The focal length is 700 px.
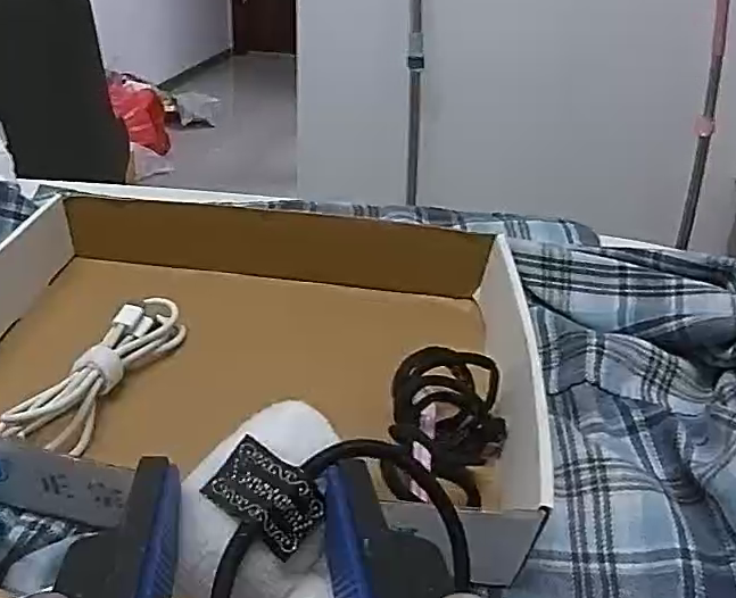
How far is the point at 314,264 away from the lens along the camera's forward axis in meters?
0.37

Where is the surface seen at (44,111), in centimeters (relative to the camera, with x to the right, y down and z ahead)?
(-51.8, -31.0, 102.4)

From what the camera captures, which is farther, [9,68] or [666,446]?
[9,68]

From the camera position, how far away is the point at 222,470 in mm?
119

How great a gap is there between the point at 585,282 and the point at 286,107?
3.09m

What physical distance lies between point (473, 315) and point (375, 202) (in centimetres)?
115.6

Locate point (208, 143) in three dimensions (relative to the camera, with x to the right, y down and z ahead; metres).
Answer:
(-0.655, -0.653, 2.826)

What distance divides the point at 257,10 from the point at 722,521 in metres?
4.24

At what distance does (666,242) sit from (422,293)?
118.7 cm

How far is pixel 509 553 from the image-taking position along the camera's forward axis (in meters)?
0.21

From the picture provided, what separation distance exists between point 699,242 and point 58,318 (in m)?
1.36

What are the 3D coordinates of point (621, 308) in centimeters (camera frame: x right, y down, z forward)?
(13.6, 0.5, 35.7)

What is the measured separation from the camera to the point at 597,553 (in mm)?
235

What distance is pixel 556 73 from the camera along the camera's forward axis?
1281 millimetres

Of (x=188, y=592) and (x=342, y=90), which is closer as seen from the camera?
(x=188, y=592)

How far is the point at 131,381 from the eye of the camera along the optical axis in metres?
0.29

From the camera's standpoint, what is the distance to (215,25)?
12.582ft

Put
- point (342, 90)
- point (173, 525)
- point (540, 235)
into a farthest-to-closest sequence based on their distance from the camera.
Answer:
point (342, 90), point (540, 235), point (173, 525)

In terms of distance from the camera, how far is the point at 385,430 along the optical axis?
280mm

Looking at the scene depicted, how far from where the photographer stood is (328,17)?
4.334ft

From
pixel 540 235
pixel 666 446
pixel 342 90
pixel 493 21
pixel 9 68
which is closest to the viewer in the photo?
pixel 666 446

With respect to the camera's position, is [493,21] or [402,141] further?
[402,141]

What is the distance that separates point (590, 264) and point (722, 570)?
7.51 inches
